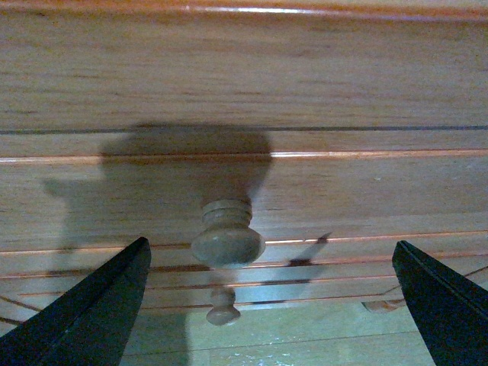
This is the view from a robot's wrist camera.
> How would the gripper need to translate, in its own coordinates, for its tips to touch the round knob at 227,242 in inches? Use a full sentence.
To bring the fingertips to the round knob at 227,242, the gripper must move 0.5 inches left, 0.4 inches up and 0.3 inches back.
